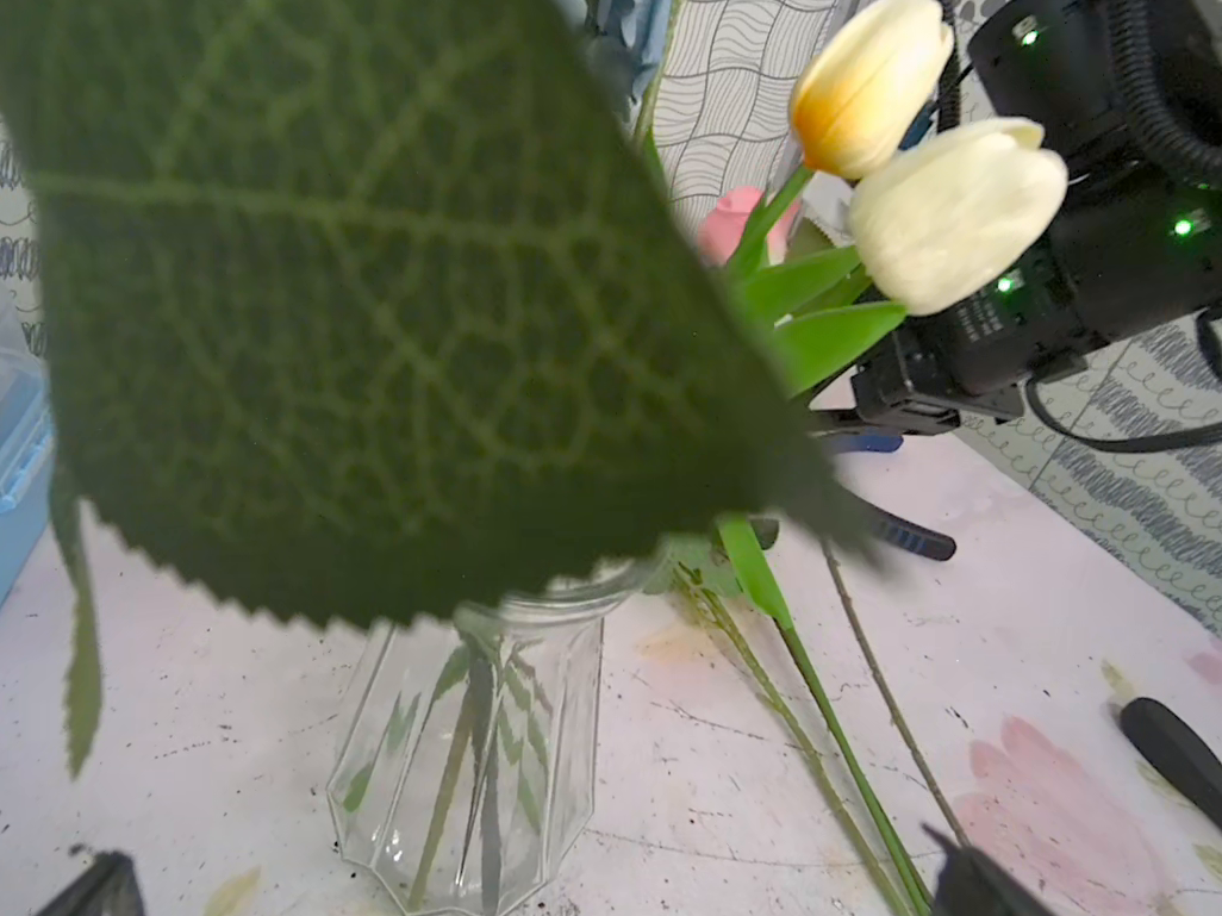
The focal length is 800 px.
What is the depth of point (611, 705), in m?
0.41
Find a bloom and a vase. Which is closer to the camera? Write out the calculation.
Bloom: pixel (948, 213), depth ≈ 17.7 cm
Vase: pixel (463, 774), depth ≈ 27.7 cm
Depths: 17.7 < 27.7
Closer to the camera: bloom
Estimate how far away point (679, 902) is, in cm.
34.6
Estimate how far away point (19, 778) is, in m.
0.33
